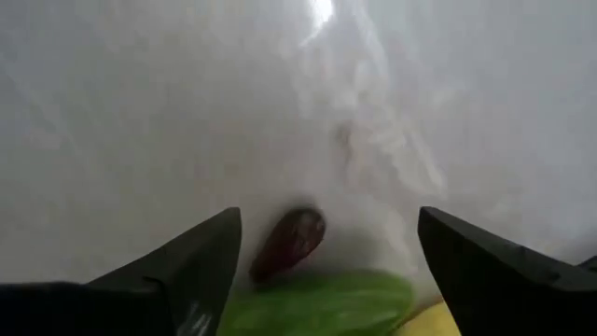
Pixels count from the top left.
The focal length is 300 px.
Tell me how far into the scene point x=190, y=219 sits, measured from the camera. -> 7.2 in
Tell me how far into the scene point x=306, y=113 sits, measured from the camera. -> 6.8 in
Tell me how far into the scene point x=120, y=38 sits, measured from the camera. -> 6.0 in
